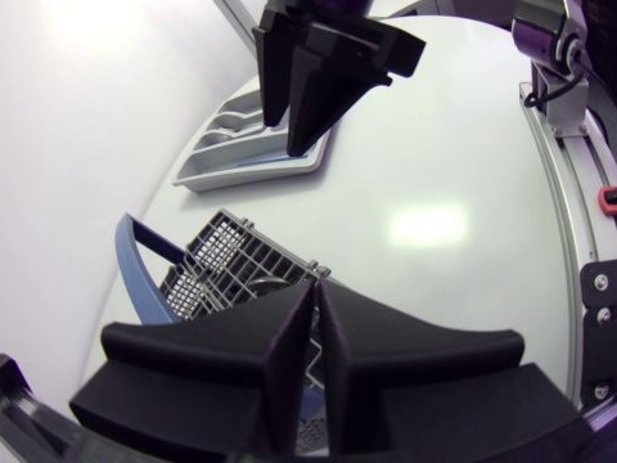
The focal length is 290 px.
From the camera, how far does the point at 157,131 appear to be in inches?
30.48

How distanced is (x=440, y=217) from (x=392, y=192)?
0.075 m

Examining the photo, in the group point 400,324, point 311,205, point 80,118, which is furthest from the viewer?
point 80,118

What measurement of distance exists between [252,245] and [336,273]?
0.124 metres

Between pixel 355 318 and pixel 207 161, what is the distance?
2.068 ft

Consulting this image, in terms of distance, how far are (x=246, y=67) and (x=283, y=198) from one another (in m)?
0.951

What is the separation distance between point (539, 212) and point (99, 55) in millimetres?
1035

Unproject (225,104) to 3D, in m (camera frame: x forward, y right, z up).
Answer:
(0.701, -0.224, 0.333)

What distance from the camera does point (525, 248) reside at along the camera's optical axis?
239 millimetres

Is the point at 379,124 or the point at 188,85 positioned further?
the point at 188,85

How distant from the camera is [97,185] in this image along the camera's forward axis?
0.615 m

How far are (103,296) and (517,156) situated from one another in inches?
35.76

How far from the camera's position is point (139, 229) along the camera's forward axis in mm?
264

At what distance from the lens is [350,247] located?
1.150ft

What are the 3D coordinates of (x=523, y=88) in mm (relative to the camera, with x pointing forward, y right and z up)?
(279, 293, 190)

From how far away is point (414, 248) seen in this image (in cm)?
30.8

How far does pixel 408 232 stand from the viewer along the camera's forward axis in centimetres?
32.2

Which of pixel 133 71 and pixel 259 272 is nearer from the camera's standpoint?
pixel 259 272

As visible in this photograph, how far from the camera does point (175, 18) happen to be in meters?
0.767

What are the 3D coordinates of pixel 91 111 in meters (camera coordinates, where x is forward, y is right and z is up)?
(0.578, -0.594, 0.309)

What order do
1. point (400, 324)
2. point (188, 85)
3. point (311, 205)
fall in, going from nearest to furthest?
1. point (400, 324)
2. point (311, 205)
3. point (188, 85)

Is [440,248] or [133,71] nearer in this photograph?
[440,248]

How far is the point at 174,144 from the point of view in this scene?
830mm
